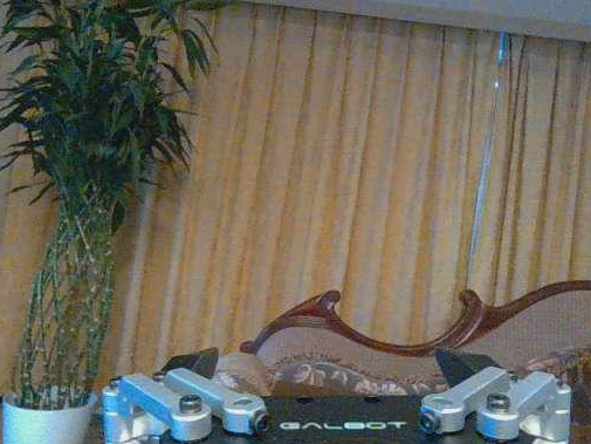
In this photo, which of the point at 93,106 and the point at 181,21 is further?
the point at 181,21

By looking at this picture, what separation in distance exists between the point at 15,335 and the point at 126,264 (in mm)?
684

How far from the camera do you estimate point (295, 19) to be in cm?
255.3

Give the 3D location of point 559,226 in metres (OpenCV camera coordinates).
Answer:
(1.394, 0.025, 2.387)

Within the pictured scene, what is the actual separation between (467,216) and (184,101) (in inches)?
63.93

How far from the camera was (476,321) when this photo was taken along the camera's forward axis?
1.854m

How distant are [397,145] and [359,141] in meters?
0.199

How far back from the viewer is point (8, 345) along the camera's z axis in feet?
8.003

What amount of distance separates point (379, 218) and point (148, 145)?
1190 mm

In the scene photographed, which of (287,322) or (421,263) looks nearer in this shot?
(287,322)

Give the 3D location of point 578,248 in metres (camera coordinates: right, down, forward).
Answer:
(1.492, 0.141, 2.374)

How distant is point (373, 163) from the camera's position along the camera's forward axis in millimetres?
2446

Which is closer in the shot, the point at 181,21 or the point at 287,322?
the point at 287,322

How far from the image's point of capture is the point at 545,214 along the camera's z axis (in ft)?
7.889

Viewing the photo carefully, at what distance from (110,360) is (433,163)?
1991 mm

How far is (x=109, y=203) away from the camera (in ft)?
6.143

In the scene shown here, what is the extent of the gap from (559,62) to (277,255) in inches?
71.97

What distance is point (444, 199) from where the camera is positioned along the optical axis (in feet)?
7.852

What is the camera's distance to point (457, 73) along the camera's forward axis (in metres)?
2.470

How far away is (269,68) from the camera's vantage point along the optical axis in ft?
8.306

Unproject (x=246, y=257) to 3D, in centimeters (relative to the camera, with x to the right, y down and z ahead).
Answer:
(-26.0, 18.8, 244.3)
